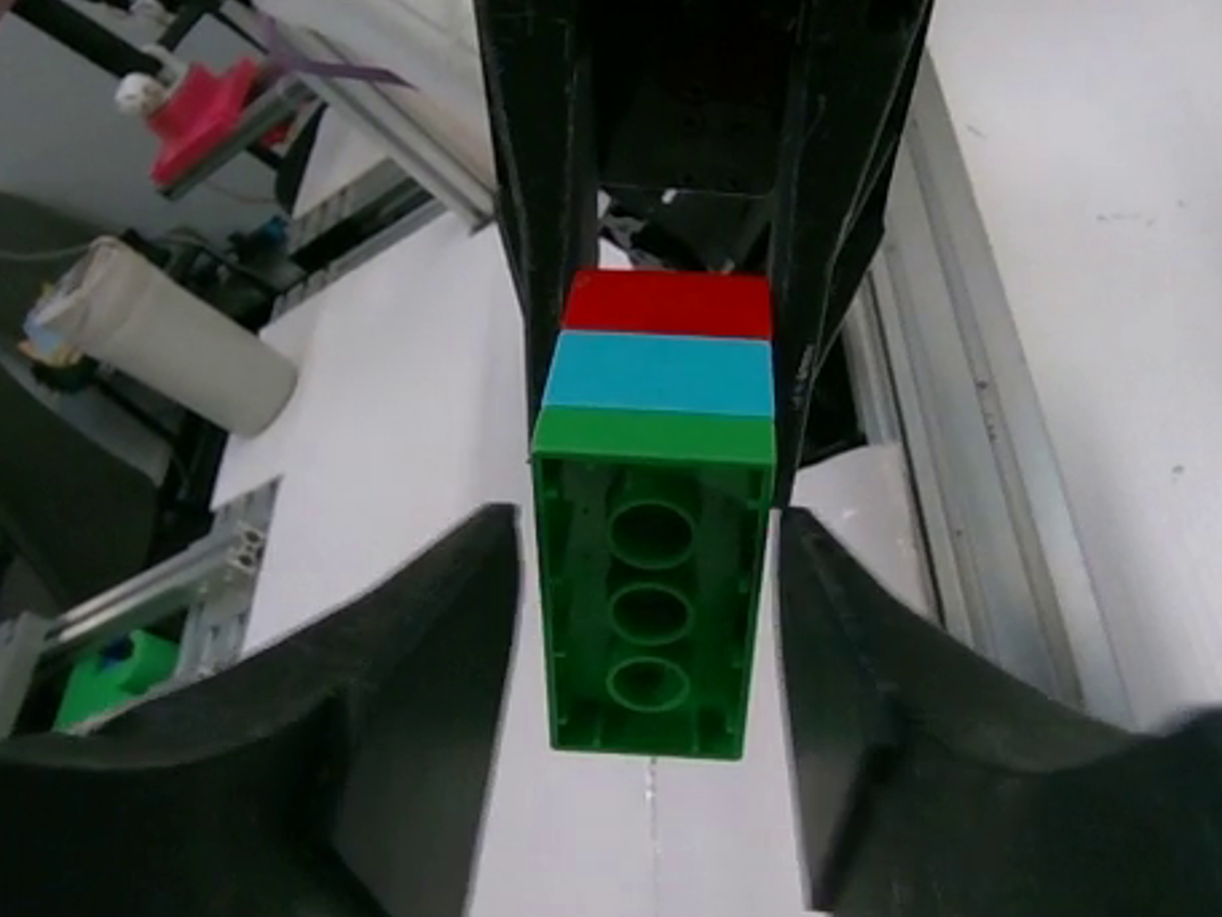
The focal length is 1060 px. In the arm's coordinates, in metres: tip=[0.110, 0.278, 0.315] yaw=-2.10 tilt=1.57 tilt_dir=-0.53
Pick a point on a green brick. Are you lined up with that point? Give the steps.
Green brick: at (649, 588)
Going straight down, the gripper lands at: (644, 527)
Error right in the picture ≈ -0.003 m
Error up in the picture ≈ -0.005 m
Picture right, in the arm's axes = (cos(yaw), sin(yaw)) = (cos(-2.10), sin(-2.10)) = (-0.505, -0.863)
Picture up, in the arm's axes = (-sin(yaw), cos(yaw)) = (0.863, -0.505)
Move = error right × picture right + error up × picture up = -0.003 × (-0.505, -0.863) + (-0.005) × (0.863, -0.505) = (-0.003, 0.005) m
New position = tip + move = (0.110, 0.278) + (-0.003, 0.005) = (0.107, 0.283) m
Length of the move = √((-0.003)² + 0.005²) = 0.006 m
Lined up (within 0.02 m)? 0.006 < 0.02, so yes
